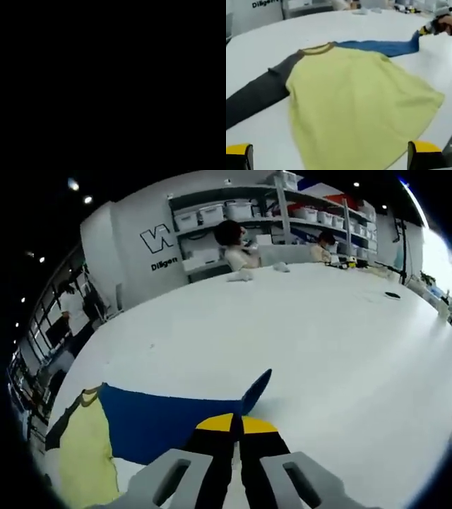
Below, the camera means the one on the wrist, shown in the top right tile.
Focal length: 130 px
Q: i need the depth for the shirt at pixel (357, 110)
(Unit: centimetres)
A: 26.5
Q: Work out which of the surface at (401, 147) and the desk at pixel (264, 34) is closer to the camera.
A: surface at (401, 147)
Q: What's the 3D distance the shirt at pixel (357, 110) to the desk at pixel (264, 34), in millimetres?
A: 734
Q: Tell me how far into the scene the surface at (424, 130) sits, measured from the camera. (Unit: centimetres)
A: 21.8
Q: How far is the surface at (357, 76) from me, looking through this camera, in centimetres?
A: 34.6
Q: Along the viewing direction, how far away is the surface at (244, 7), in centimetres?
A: 166.5
